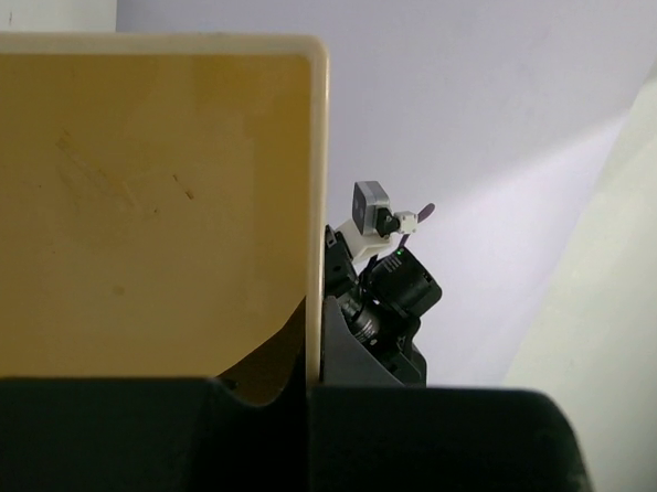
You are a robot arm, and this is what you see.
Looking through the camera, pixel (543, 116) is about 714mm away.
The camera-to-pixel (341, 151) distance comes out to 676mm.
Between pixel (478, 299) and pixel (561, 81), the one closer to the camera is pixel (561, 81).
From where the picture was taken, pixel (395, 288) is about 442mm away.
